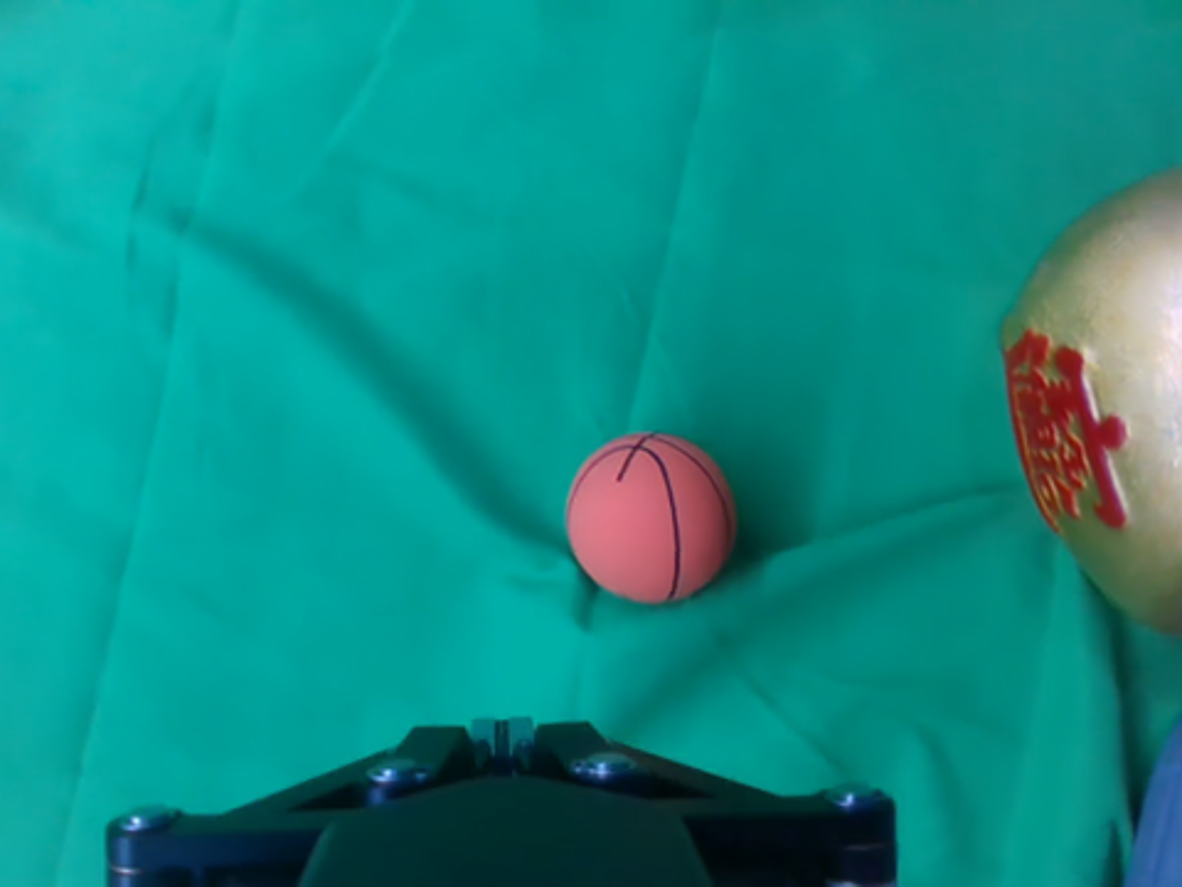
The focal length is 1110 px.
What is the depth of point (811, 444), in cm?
42.6
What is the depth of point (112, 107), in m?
0.425
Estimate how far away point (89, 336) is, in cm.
42.5
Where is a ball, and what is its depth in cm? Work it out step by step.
Position in the image: (648, 516)
Endpoints: (567, 518), (735, 518)
Apparent size = 735 − 567 = 168 px
Real size ≈ 5.8 cm
Depth = focal length × real size / apparent size = 1110 × 5.8 / 168 = 38.3 cm
